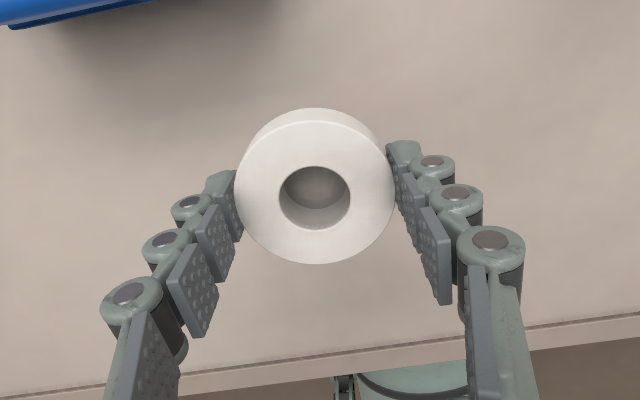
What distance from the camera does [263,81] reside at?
0.834ft

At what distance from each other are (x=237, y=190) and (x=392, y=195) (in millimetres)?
60

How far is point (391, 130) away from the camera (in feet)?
0.888

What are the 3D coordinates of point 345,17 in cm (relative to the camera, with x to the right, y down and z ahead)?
(1.6, -11.3, 23.6)

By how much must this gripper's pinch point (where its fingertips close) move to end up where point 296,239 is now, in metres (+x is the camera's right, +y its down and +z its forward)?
(-0.008, 0.017, 0.009)

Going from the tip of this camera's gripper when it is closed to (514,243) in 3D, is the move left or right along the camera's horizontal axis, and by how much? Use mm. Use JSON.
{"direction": "right", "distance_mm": 46}

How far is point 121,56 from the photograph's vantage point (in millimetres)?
246

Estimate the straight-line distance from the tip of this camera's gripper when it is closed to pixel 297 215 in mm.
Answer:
17

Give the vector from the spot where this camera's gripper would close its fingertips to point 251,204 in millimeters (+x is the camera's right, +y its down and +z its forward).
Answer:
(-25, 2, 1)

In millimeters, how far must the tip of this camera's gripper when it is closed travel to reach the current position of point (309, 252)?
26

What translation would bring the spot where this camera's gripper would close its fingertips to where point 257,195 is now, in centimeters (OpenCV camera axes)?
(-2.2, -0.1, -0.1)

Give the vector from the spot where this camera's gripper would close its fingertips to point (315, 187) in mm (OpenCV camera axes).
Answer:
(0, -5, 18)

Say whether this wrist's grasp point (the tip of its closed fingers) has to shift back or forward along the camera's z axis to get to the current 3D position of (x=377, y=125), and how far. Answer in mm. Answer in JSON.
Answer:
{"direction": "forward", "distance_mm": 119}

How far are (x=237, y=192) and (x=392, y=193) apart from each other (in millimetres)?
60

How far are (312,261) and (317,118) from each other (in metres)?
0.062

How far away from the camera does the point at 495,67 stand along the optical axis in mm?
251

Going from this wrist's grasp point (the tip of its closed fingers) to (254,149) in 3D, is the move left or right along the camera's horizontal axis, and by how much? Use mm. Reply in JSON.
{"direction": "left", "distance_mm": 22}

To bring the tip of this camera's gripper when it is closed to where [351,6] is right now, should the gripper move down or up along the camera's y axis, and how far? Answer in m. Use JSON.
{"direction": "up", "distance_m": 0.118}

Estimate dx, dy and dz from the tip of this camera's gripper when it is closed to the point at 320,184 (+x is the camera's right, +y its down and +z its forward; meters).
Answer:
(0.002, -0.006, 0.017)

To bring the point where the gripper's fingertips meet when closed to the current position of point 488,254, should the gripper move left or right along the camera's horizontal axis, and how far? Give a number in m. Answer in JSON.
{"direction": "right", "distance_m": 0.040}
